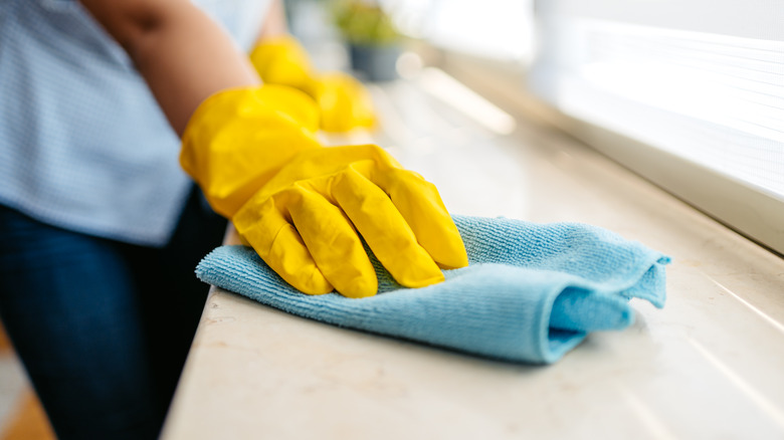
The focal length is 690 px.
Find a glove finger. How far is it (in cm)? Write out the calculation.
Position in the image: (384, 230)
Opposite edges: (339, 174), (428, 284)
Size in the image = sqrt((428 - 339)^2 + (284 - 174)^2) = 141 px
Actual size ≈ 8.9 cm
Depth = focal length * actual size / size in the image = 690 * 8.9 / 141 = 43.6 cm
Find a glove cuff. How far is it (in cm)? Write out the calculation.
Position in the image: (245, 141)
Opposite edges: (193, 178), (307, 95)
Size in the image = sqrt((307 - 193)^2 + (178 - 95)^2) = 141 px
Actual size ≈ 10.7 cm
Depth = focal length * actual size / size in the image = 690 * 10.7 / 141 = 52.4 cm
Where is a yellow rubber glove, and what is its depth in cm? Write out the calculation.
Position in the image: (316, 197)
Opposite edges: (189, 123), (464, 265)
Size in the image = sqrt((464 - 189)^2 + (265 - 123)^2) = 309 px
Actual size ≈ 20.7 cm
Depth = focal length * actual size / size in the image = 690 * 20.7 / 309 = 46.2 cm
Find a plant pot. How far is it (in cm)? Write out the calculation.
Position in the image: (375, 61)
Opposite edges: (351, 57), (396, 65)
Size in the image = sqrt((396 - 351)^2 + (65 - 57)^2) = 46 px
Actual size ≈ 8.9 cm
Depth = focal length * actual size / size in the image = 690 * 8.9 / 46 = 133.5 cm
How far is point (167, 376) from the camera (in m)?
0.783
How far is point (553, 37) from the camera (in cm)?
79.2
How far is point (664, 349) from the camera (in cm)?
38.1
